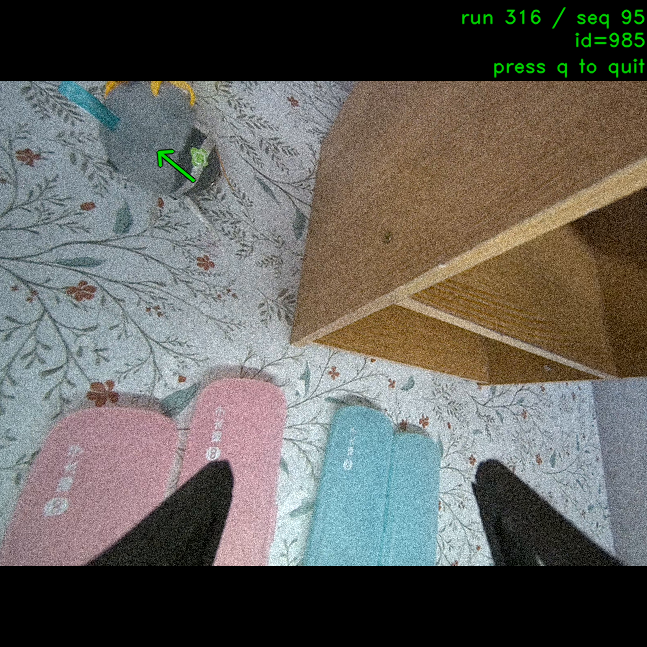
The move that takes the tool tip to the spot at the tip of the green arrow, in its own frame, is 15.0 cm left, 10.2 cm up and 17.1 cm forward.
